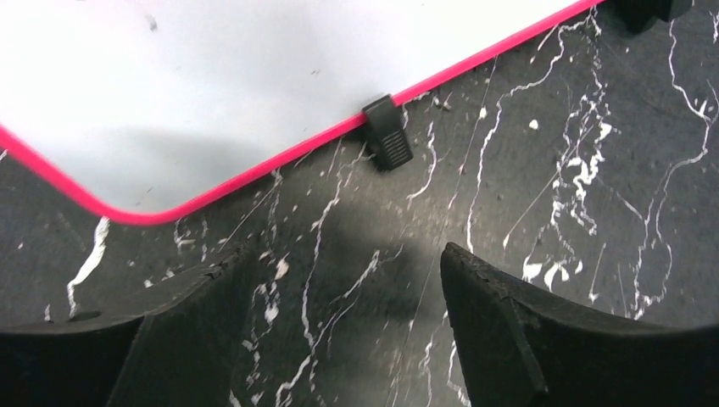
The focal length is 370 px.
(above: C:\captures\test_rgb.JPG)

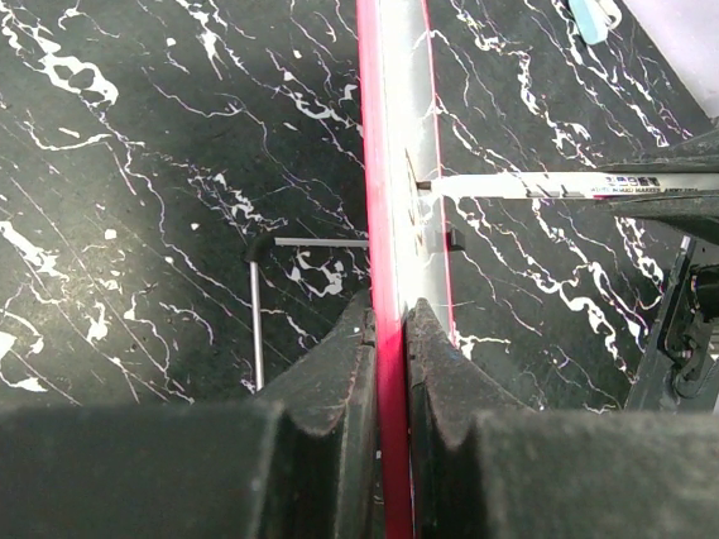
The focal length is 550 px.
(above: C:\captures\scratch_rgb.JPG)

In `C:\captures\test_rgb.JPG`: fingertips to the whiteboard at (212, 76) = 81 mm
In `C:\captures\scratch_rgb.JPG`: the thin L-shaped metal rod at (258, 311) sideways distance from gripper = 91 mm left
